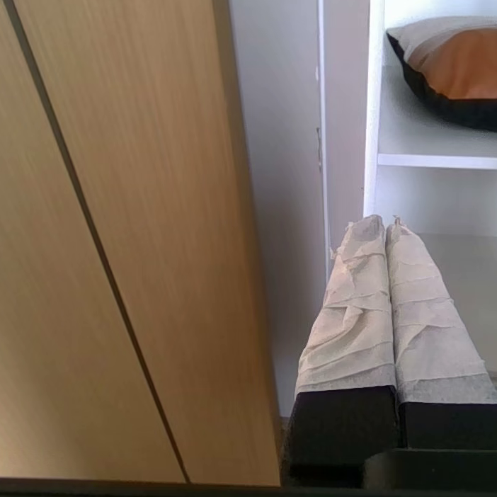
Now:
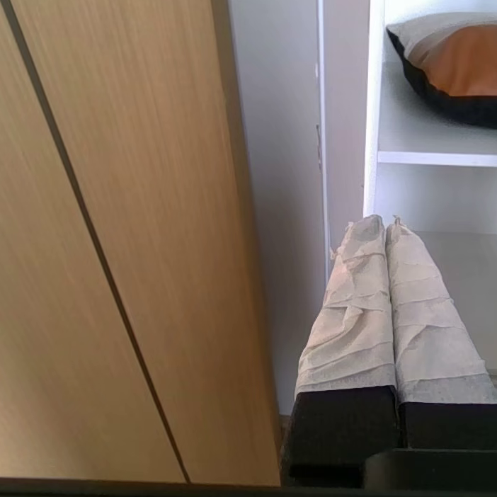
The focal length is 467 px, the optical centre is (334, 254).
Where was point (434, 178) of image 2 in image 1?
[434, 181]
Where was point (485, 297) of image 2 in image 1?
[485, 299]
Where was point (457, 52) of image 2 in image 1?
[457, 55]
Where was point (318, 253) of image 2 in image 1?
[319, 255]
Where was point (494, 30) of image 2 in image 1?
[493, 33]
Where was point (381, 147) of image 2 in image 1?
[381, 150]
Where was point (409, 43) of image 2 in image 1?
[409, 47]
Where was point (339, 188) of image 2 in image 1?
[339, 190]
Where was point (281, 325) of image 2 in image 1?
[281, 326]
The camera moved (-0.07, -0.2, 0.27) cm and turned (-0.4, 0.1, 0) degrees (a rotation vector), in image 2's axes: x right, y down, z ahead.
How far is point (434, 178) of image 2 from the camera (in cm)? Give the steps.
Match in image 1: (434, 181)
Lens distortion: small
Without the rotation = (434, 181) rotated by (0.4, -0.1, 0) degrees = (433, 178)
Parallax in x = 433 - 434 = -1 px, too small to triangulate
Estimated depth ≈ 111.6 cm
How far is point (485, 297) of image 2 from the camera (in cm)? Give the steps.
Match in image 1: (485, 299)
Lens distortion: small
Without the rotation = (485, 299) rotated by (0.4, -0.1, 0) degrees = (484, 296)
Parallax in x = 484 - 485 = -1 px, too small to triangulate
Estimated depth ≈ 100.6 cm
